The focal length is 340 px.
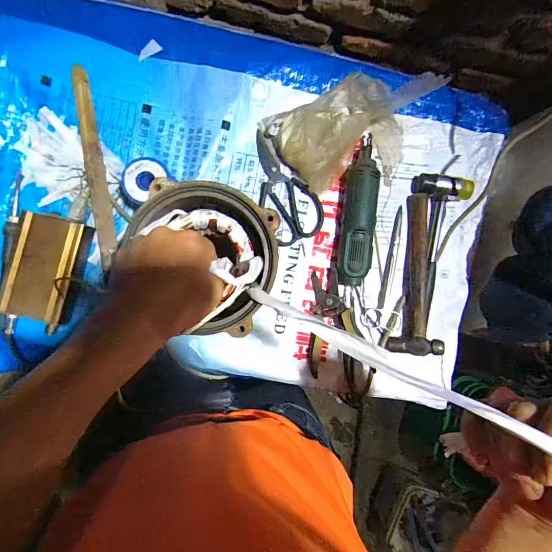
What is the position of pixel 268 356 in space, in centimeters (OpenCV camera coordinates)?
(-1.1, 12.3, 52.6)

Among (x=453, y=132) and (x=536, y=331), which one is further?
(x=453, y=132)

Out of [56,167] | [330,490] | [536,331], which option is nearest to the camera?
[330,490]

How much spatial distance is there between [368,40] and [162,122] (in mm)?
445

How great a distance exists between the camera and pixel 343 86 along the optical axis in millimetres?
479

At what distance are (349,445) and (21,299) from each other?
49.4cm

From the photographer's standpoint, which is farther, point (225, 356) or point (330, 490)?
point (225, 356)

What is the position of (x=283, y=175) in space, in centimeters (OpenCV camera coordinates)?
(1.1, -15.4, 52.6)

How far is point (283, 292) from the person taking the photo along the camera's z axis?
0.526 meters

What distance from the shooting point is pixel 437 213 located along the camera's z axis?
52.8 centimetres

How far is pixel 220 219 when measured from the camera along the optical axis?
0.349m

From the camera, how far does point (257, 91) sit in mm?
518

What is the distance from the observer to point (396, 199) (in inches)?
21.24

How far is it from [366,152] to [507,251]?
24.6cm

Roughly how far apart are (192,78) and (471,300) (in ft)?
1.798

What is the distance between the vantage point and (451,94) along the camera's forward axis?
0.548 m

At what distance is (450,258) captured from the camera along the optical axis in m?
0.534

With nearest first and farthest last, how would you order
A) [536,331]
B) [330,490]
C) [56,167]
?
1. [330,490]
2. [536,331]
3. [56,167]

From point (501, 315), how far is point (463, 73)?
1.659 ft

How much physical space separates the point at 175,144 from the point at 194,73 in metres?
0.107

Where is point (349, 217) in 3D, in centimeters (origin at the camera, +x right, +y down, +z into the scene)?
(10.6, -8.6, 50.0)

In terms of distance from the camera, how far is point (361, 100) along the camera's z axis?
19.23 inches
